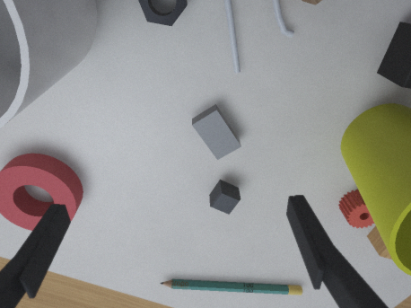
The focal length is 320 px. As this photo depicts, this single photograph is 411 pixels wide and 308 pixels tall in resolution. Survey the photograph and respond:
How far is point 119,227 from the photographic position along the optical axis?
0.288 m

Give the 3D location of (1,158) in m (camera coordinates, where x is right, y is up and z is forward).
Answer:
(-0.164, -0.004, 0.247)

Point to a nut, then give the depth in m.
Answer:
[147,3], 0.184 m

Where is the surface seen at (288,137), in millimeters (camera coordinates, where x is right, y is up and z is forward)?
(63, 13, 246)

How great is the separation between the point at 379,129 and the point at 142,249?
22.6cm

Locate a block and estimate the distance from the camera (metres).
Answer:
[216, 132], 0.229 metres

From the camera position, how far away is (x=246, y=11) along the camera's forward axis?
20.1cm

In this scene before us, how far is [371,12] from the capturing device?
0.669 feet

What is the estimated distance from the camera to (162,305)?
1.343 meters

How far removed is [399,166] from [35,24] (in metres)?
0.187

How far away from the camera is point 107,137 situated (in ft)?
0.792

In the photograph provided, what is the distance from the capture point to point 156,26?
0.666 feet

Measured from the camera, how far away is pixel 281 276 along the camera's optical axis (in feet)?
1.071

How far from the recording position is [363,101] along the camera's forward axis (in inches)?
9.18

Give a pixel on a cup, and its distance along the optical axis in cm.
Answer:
(404,173), 16.9 cm
